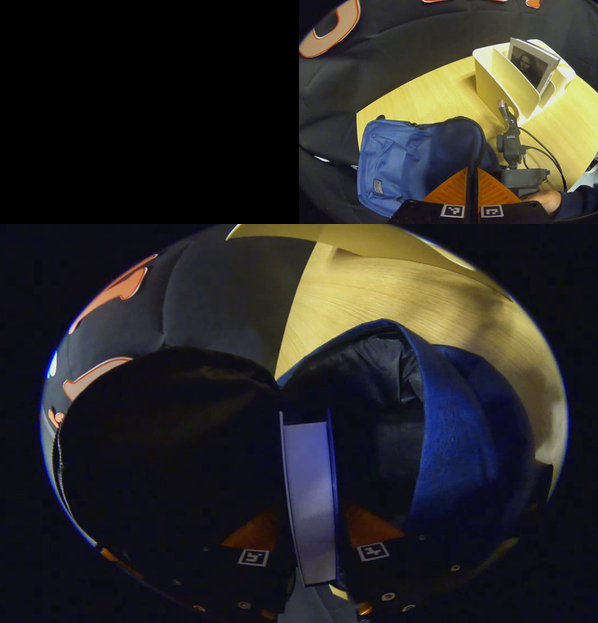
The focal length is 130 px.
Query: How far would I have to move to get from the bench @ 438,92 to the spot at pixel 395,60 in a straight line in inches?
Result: 9.4
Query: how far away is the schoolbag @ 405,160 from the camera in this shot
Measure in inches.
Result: 11.5
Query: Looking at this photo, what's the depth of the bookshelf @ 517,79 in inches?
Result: 12.5
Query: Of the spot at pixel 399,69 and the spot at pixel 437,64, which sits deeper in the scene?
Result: spot at pixel 437,64
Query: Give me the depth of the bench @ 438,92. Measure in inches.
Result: 20.6
